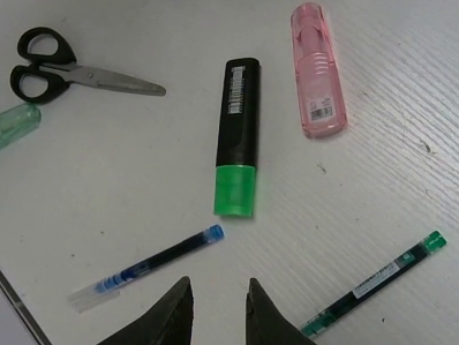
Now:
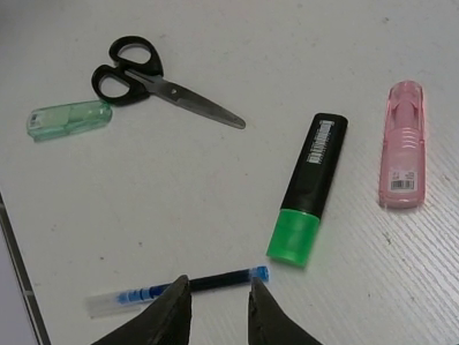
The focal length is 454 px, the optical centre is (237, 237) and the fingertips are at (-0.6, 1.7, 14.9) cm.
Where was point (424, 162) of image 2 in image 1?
[339, 83]
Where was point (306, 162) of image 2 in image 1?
[228, 114]
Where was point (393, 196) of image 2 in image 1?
[317, 126]
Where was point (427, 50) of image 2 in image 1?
out of view
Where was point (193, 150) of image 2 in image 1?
[124, 129]
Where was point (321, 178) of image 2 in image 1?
[246, 126]
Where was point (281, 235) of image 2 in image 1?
[224, 192]
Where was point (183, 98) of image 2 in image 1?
[102, 79]
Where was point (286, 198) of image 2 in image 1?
[218, 155]
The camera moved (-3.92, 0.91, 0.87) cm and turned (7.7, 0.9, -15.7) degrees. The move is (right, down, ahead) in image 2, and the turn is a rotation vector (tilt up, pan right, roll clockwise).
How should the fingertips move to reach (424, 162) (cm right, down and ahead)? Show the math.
In image 1: (339, 83)
Lens distortion: small
With the camera's turn undone = (339, 83) rotated by (-7.7, -0.9, 15.7) degrees = (357, 179)
Shift in x = 357 - 424 = -67 px
Pixels from centre = 357 - 237 = 120 px
Depth = (focal length · move right - pixels from centre · move ahead) / shift = (454 · (-3.92) - 120 · 0.87) / (-67) = (-1779.68 - 104.4) / (-67) = -1884.08 / (-67) = 28.1 cm
Right of the camera = (x - centre x) · depth / focal length = (424 - 237) · 28.1 / 454 = 11.6 cm
Down from the camera = (y - centre y) · depth / focal length = (162 - 237) · 28.1 / 454 = -4.6 cm
From the fingertips = (right, down, depth) - fingertips = (11.6, -4.6, 28.1) - (-0.6, 1.7, 14.9) = (12.2, -6.3, 13.2) cm
Is that point where the fingertips would close? no
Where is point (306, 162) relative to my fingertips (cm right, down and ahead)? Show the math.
In image 1: (228, 114)
Lens distortion: small
With the camera's turn undone = (228, 114) rotated by (-7.7, -0.9, 15.7) degrees = (246, 178)
Shift in x = 246 - 306 = -60 px
Pixels from centre = 246 - 237 = 9 px
Depth = (focal length · move right - pixels from centre · move ahead) / shift = (454 · (-3.92) - 9 · 0.87) / (-60) = (-1779.68 - 7.83) / (-60) = -1787.51 / (-60) = 29.8 cm
Right of the camera = (x - centre x) · depth / focal length = (306 - 237) · 29.8 / 454 = 4.5 cm
Down from the camera = (y - centre y) · depth / focal length = (162 - 237) · 29.8 / 454 = -4.9 cm
From the fingertips = (right, down, depth) - fingertips = (4.5, -4.9, 29.8) - (-0.6, 1.7, 14.9) = (5.1, -6.6, 14.9) cm
Is that point where the fingertips would close? no
